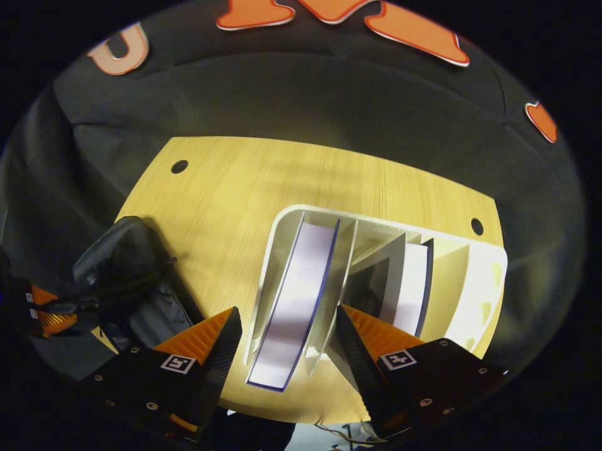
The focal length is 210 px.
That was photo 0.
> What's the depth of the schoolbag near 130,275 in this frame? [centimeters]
28.3 cm
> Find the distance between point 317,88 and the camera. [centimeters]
27.2 cm
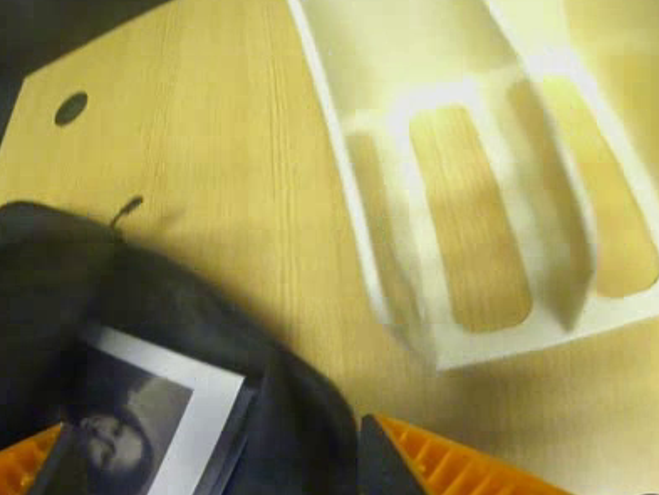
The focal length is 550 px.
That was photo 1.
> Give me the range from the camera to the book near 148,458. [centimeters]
29.2 cm
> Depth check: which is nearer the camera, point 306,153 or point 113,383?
point 113,383
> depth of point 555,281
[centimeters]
29.6 cm
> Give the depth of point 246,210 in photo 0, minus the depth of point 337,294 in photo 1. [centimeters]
7.1 cm
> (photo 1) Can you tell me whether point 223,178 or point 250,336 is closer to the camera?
point 250,336
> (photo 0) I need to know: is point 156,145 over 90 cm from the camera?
no
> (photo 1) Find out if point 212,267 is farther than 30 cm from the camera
yes
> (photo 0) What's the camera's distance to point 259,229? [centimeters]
40.0 cm
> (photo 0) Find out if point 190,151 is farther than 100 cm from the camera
no
